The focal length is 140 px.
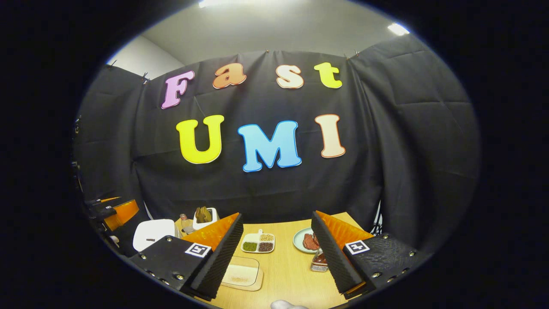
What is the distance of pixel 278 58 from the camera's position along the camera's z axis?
2.517ft

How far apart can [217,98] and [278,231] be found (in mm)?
957

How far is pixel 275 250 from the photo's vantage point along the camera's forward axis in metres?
0.49

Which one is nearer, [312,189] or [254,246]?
[254,246]

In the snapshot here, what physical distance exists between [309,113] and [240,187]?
666mm

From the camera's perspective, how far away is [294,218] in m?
0.83

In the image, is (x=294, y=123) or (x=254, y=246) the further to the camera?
(x=294, y=123)

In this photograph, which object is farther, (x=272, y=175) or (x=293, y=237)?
(x=272, y=175)

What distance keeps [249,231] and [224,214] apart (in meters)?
0.23

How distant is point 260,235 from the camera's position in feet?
1.99

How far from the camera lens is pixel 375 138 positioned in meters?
0.75

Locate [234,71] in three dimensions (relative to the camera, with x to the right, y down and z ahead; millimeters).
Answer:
(-280, -673, 735)

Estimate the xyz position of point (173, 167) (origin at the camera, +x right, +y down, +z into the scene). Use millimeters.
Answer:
(-671, 73, 720)

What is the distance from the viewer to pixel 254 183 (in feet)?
2.63

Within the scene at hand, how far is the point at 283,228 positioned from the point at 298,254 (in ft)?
0.77

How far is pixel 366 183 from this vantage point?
802mm

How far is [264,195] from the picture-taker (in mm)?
810

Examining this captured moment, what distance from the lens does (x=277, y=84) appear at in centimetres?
77.4

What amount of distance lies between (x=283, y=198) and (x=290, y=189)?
0.08 m

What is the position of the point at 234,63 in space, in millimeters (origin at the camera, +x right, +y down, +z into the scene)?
(-292, -765, 730)

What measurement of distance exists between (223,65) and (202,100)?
1.163 ft
